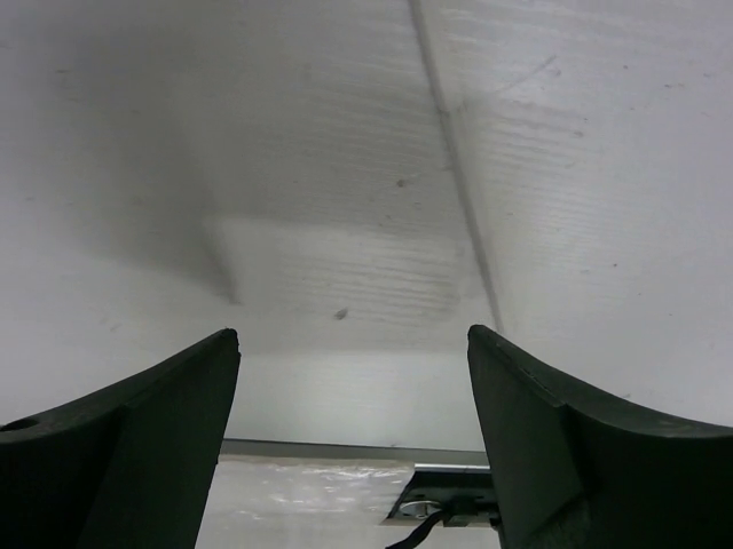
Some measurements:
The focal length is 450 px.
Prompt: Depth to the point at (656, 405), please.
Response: ~0.23 metres.

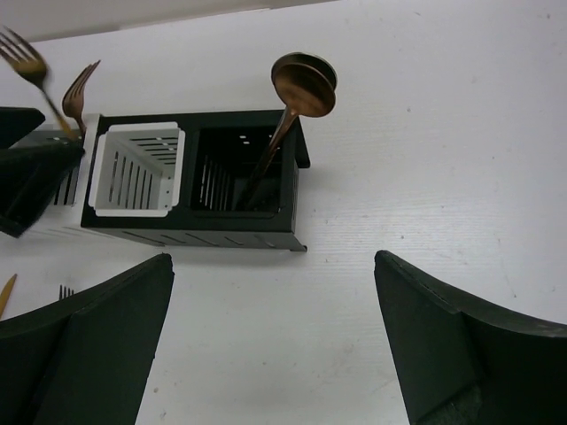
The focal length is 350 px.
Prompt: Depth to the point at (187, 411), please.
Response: ~0.38 metres.

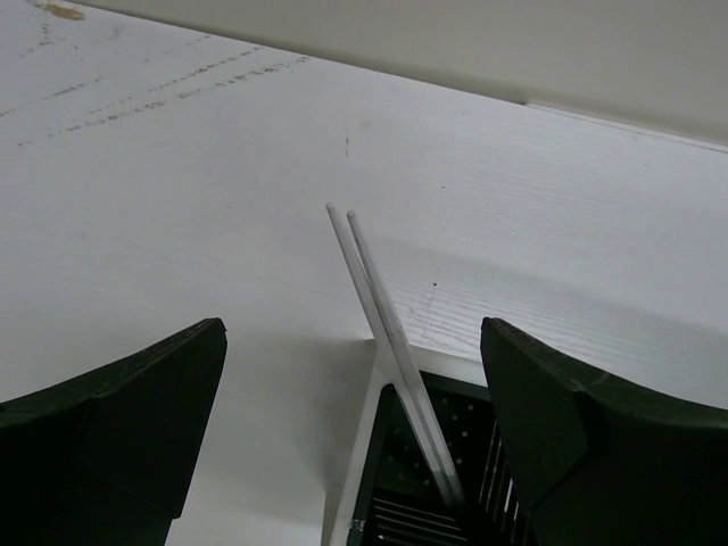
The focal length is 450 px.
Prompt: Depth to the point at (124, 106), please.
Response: ~0.33 metres.

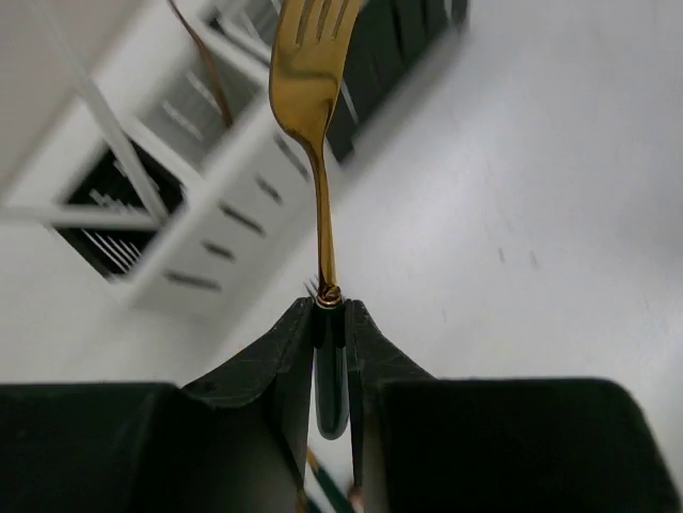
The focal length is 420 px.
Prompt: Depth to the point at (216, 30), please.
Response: ~0.30 metres.

